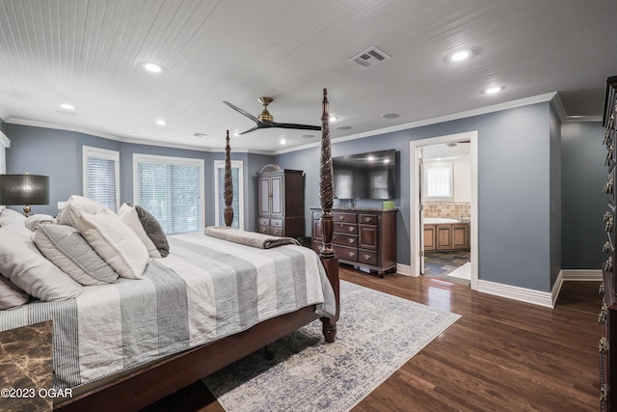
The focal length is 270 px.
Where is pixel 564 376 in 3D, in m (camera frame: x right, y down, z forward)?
(1.80, 1.20, 1.88)

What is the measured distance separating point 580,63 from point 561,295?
9.08 feet

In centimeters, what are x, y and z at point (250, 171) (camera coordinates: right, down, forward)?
(-144, -86, 659)

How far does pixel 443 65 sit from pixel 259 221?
5.06 m

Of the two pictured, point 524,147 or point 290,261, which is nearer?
point 290,261

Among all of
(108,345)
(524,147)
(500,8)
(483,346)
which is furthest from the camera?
(524,147)

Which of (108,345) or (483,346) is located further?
(483,346)

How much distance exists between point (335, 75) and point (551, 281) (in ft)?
11.3

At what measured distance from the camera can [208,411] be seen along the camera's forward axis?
1.59 meters

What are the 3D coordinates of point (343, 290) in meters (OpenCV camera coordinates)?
(0.47, 1.14, 3.58)

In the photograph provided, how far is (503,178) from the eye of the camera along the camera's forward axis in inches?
133

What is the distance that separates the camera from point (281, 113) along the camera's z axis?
3.79m

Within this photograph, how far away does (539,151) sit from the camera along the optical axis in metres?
3.10

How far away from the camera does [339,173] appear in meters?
5.15

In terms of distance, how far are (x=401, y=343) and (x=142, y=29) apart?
315cm

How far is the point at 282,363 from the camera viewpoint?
2.04 metres

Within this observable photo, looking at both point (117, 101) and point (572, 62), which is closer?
point (572, 62)

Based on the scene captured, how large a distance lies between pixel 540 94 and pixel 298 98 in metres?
2.73

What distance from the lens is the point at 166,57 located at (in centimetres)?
224

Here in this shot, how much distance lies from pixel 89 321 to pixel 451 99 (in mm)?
3813

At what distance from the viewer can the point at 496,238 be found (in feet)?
11.3

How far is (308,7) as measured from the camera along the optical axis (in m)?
1.63

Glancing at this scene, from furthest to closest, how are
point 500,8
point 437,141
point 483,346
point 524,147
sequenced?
point 437,141, point 524,147, point 483,346, point 500,8
